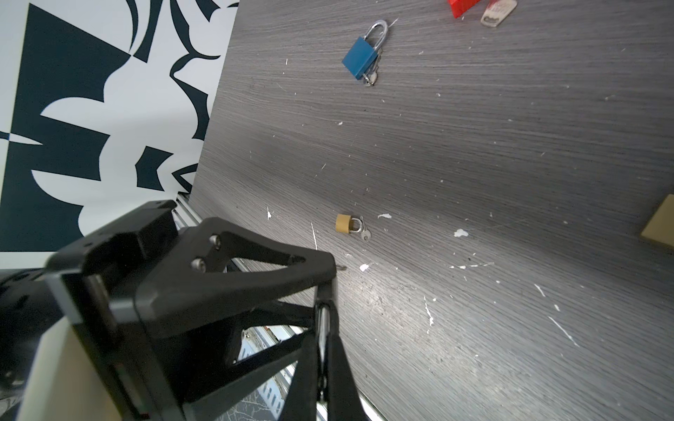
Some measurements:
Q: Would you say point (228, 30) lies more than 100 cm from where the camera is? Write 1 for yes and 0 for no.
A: 0
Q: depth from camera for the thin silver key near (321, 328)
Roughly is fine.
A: 0.10 m
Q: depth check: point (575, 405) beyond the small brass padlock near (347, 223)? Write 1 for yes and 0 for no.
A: 0
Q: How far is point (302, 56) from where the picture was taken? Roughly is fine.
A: 0.38 m
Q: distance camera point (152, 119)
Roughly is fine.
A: 0.56 m
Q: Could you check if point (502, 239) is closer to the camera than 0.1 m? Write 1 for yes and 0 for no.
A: 0
